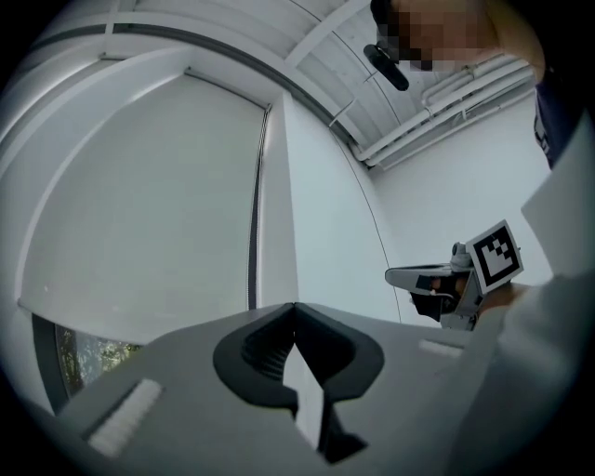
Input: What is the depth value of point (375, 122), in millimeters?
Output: Around 1272 mm.
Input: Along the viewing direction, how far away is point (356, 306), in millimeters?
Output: Roughly 414 mm.
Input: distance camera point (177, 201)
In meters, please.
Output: Depth: 0.388 m.
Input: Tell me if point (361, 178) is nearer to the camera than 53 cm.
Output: no
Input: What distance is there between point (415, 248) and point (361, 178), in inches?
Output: Roughly 36.5 in in a straight line.
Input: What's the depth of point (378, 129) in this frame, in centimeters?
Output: Looks like 135.3 cm.
